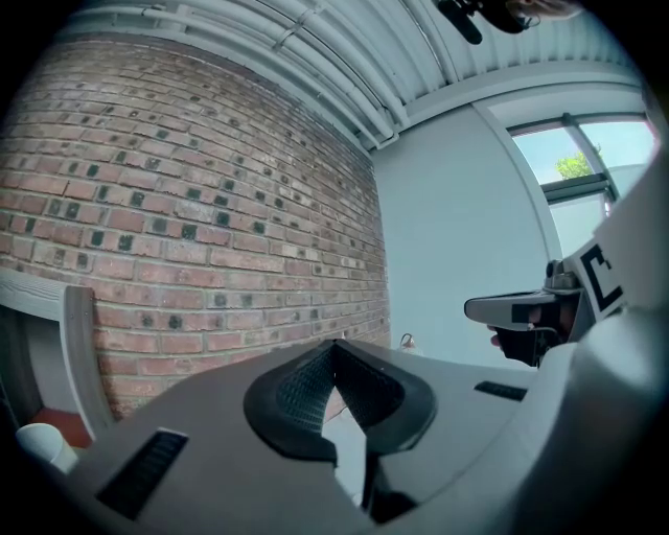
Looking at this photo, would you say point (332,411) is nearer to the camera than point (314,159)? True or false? true
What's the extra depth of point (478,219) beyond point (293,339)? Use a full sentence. Measured from the camera, point (478,219) sits behind point (293,339) by 24.4 centimetres.
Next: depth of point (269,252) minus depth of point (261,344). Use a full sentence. Along the viewing axis, point (269,252) lies beyond point (261,344) by 6.8 centimetres.
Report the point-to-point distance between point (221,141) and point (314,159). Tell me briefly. As the crow flies, point (221,141) to point (314,159) is 45.8 centimetres.
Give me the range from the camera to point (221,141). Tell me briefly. Looking through the camera, point (221,141) is about 38.7 centimetres away.
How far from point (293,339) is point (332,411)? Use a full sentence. The direct distance between point (332,411) and point (293,339) works out to 43.1 centimetres.
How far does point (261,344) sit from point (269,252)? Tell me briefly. The straight-line distance between point (269,252) and point (261,344) is 29.1 centimetres.
